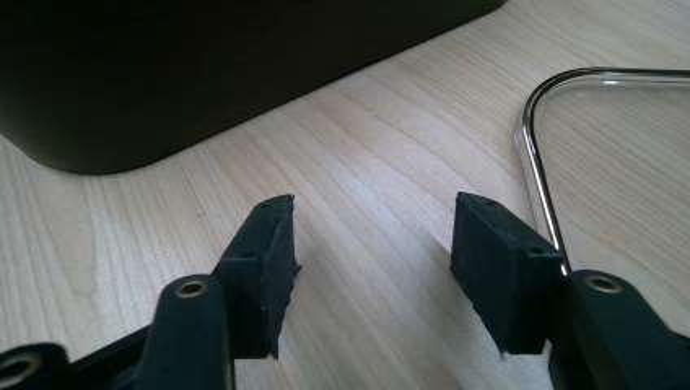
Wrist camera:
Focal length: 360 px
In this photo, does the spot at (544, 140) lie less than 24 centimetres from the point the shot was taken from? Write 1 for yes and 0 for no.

1

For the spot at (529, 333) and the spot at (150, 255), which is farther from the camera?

The spot at (150, 255).

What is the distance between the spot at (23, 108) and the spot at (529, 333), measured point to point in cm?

Approx. 13.8 centimetres.

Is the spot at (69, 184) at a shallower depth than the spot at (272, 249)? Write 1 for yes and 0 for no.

0

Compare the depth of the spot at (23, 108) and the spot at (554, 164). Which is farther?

The spot at (554, 164).

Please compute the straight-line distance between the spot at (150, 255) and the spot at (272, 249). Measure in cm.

Approx. 6.3 centimetres.

